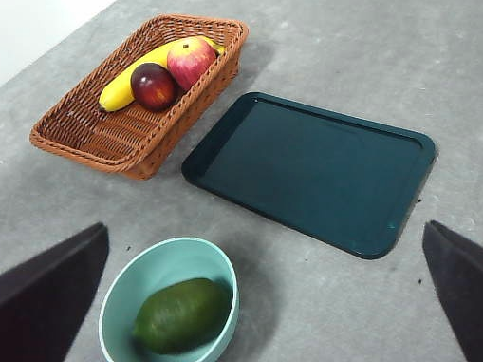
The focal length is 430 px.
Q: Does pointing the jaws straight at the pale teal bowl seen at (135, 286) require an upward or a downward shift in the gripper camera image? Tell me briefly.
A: Down, as the camera sees it.
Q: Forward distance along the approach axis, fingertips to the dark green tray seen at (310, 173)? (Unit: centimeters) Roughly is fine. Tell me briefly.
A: About 33 centimeters, forward only.
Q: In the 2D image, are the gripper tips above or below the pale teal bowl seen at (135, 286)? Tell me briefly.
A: The gripper tips appear above the pale teal bowl seen at (135, 286) in the 2D image.
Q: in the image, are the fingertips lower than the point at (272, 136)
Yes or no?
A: Yes.
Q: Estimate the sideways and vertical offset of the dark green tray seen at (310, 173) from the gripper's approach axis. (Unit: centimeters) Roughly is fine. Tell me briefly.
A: You'd move 5 centimeters to the right and 15 centimeters down.
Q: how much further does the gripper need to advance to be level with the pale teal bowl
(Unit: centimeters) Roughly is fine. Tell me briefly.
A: Close to 21 centimeters.
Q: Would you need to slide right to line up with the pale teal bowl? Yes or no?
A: No.
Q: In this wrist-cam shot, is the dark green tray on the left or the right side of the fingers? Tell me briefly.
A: The answer is right.
